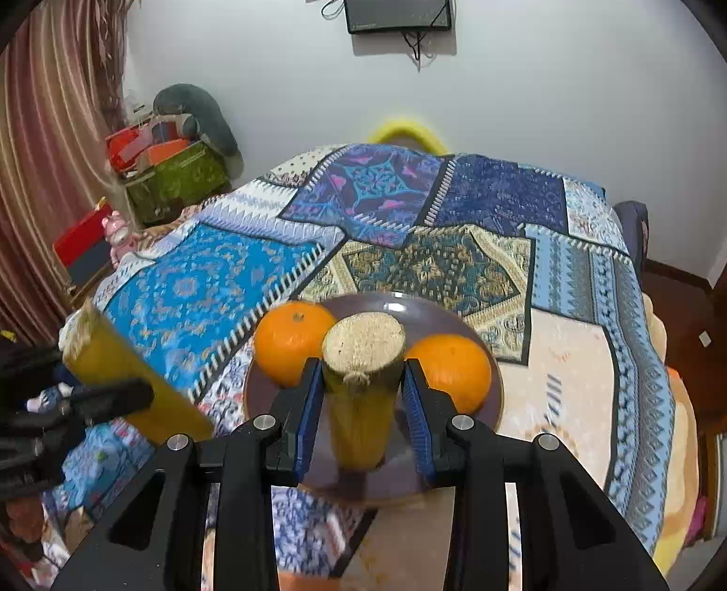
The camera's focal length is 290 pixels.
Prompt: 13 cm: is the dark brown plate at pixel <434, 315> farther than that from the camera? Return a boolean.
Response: True

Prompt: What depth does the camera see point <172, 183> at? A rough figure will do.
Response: Maybe 111 cm.

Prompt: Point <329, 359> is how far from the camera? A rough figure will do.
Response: Close to 10 cm.

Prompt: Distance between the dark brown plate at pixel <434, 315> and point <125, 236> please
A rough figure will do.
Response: Close to 95 cm.

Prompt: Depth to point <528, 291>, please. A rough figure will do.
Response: The depth is 28 cm.

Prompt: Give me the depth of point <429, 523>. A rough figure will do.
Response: The depth is 14 cm.

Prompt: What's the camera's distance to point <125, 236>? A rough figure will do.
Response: The depth is 68 cm.

